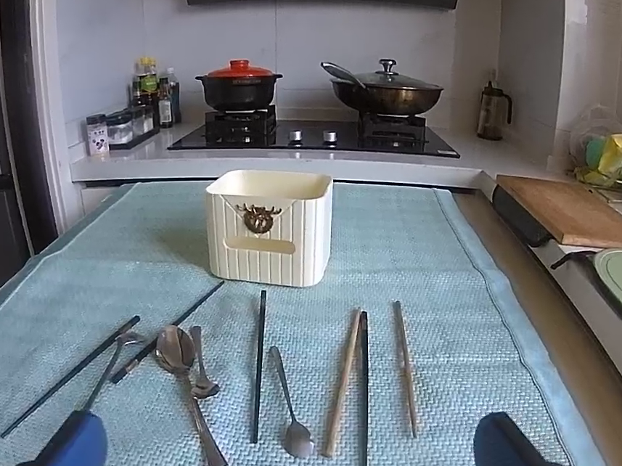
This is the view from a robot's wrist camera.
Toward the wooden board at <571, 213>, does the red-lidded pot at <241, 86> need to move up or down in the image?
Down.
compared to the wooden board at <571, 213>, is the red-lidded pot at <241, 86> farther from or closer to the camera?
Farther.
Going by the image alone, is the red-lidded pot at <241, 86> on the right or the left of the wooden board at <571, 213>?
Left.
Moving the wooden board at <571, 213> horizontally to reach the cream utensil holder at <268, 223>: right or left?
Left.
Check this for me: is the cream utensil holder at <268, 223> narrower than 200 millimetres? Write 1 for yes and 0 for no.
1
